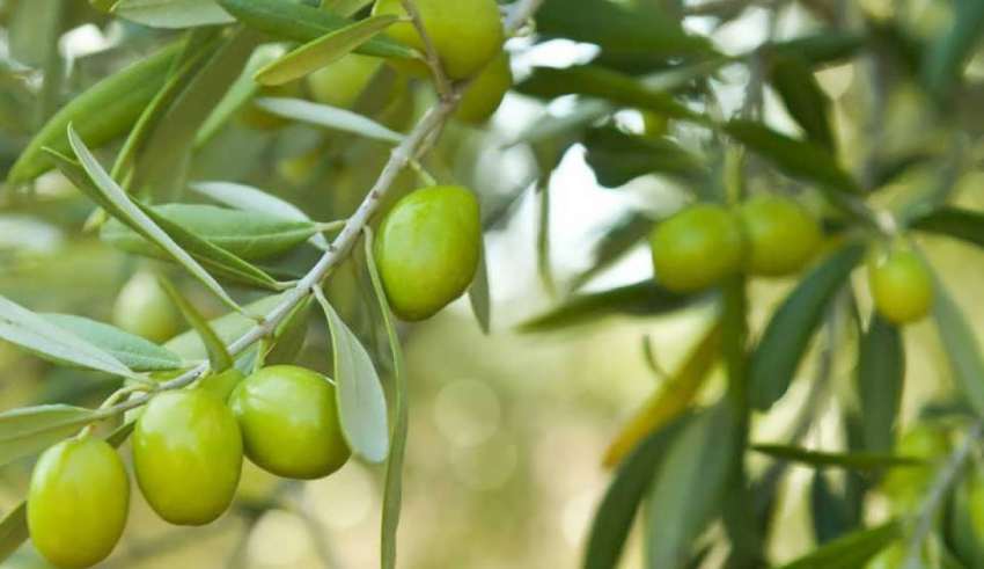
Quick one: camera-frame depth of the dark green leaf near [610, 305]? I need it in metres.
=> 0.642 metres
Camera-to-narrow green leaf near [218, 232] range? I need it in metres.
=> 0.437 metres
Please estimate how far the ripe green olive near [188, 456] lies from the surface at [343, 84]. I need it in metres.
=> 0.144 metres
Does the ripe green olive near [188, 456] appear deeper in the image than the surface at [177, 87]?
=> no
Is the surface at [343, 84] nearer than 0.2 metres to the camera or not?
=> no
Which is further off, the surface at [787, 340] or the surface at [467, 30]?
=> the surface at [787, 340]
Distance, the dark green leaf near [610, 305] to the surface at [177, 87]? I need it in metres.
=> 0.201 metres
